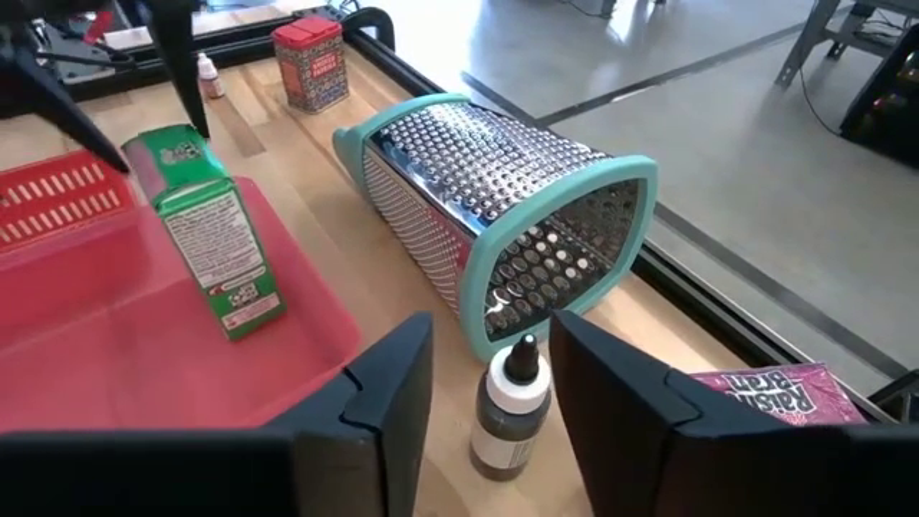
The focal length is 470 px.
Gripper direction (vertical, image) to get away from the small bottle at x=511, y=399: up.
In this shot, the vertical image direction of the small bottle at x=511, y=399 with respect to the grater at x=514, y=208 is down.
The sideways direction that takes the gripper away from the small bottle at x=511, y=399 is left.
